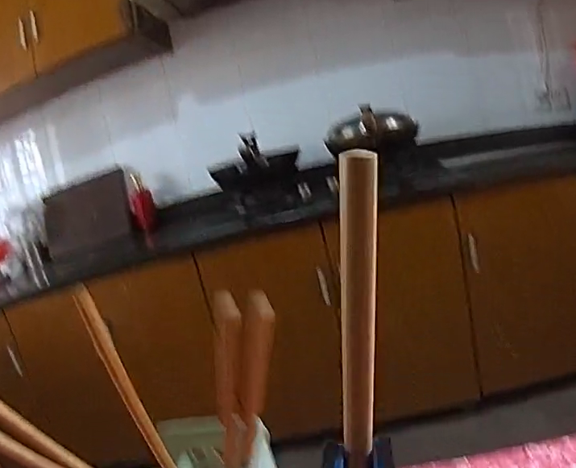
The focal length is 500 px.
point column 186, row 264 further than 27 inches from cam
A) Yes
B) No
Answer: A) Yes
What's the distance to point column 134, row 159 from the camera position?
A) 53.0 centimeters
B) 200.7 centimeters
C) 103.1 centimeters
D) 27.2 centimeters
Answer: B) 200.7 centimeters
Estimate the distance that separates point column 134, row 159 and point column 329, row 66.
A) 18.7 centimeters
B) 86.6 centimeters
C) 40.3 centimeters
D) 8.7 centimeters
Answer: B) 86.6 centimeters
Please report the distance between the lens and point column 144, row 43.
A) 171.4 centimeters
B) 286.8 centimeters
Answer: A) 171.4 centimeters
